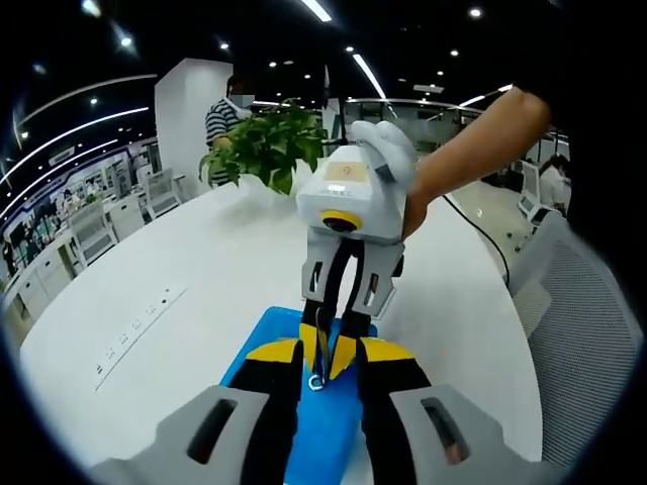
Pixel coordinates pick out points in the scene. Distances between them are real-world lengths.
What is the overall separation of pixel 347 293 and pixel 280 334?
0.409 ft

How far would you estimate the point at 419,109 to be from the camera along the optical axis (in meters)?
4.68

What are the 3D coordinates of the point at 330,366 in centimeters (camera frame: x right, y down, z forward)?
(0.2, 10.7, 16.4)

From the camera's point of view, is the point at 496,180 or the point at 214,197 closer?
the point at 214,197

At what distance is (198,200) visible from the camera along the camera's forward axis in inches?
35.18

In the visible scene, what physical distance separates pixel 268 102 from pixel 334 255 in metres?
5.43

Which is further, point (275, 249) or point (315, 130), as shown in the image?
point (315, 130)

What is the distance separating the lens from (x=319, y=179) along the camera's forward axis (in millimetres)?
125

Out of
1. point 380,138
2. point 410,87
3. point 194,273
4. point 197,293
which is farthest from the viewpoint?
point 410,87

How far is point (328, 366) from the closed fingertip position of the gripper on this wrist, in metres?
0.07

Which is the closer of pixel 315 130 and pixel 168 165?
pixel 315 130

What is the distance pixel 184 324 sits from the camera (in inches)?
10.13

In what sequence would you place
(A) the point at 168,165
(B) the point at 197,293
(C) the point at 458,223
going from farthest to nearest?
(A) the point at 168,165 → (C) the point at 458,223 → (B) the point at 197,293

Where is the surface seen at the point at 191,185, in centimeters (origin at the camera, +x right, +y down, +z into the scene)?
(-188.6, -80.6, 244.1)

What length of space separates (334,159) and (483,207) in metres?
3.76

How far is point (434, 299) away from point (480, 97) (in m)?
6.64

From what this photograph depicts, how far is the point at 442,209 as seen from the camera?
0.60 m

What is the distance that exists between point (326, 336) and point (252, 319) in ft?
0.49

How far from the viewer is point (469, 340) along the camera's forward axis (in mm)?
212

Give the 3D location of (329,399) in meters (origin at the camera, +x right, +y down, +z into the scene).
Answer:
(0.001, 0.157, 0.173)

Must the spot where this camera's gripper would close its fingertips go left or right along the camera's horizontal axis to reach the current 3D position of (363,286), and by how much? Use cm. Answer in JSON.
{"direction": "right", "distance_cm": 2.5}

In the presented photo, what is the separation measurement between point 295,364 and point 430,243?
1.376ft

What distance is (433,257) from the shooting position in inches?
15.03

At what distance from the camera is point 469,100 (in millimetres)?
3954

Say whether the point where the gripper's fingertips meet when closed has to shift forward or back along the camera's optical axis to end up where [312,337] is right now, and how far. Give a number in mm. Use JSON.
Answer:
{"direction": "forward", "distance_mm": 54}

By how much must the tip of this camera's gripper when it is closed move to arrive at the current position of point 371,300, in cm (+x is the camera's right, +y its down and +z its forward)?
(3.3, -1.1, 5.7)

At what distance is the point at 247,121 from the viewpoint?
0.56 m
